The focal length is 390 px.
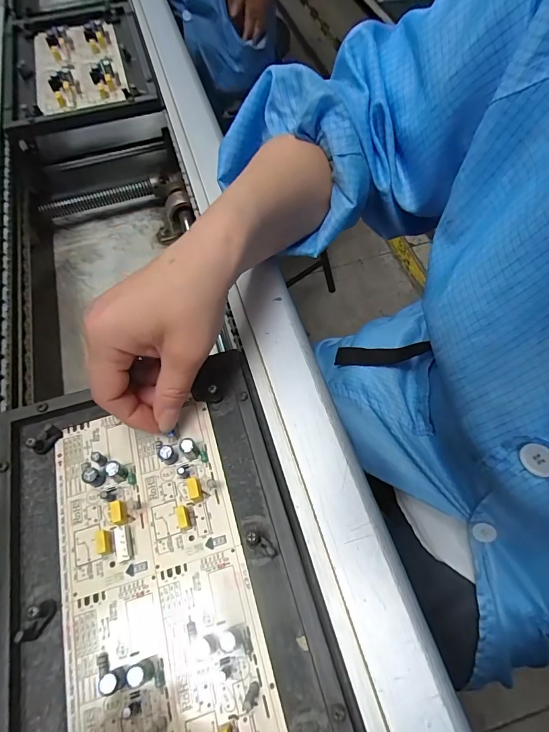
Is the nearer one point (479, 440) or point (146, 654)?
point (146, 654)

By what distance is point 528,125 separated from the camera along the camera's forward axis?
0.208 meters

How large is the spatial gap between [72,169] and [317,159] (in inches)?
15.93

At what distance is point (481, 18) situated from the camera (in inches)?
8.44

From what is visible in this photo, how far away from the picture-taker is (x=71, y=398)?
0.902ft

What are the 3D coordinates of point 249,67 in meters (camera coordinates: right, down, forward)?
(-0.063, -0.756, 1.031)

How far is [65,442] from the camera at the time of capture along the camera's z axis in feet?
0.881

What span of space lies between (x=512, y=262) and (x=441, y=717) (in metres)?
0.230

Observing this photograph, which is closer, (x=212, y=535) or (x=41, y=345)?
(x=212, y=535)

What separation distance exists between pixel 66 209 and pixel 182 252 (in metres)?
0.368

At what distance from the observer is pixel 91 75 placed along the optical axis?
0.471m

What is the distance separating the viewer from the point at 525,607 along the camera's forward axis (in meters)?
0.358

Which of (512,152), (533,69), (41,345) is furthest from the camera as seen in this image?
(41,345)

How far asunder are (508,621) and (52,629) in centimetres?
38.7

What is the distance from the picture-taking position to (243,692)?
0.647 ft

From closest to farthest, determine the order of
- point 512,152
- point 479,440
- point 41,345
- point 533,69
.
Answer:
point 533,69
point 512,152
point 479,440
point 41,345

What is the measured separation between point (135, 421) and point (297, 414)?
0.103m

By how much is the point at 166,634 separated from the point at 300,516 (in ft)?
0.315

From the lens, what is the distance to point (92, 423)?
27.4 centimetres

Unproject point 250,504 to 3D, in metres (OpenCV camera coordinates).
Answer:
(-0.015, 0.087, 0.244)

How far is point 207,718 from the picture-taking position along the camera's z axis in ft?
0.633

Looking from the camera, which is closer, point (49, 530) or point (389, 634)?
point (389, 634)

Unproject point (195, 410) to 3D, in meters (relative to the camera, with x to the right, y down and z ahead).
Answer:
(-0.055, 0.032, 0.276)
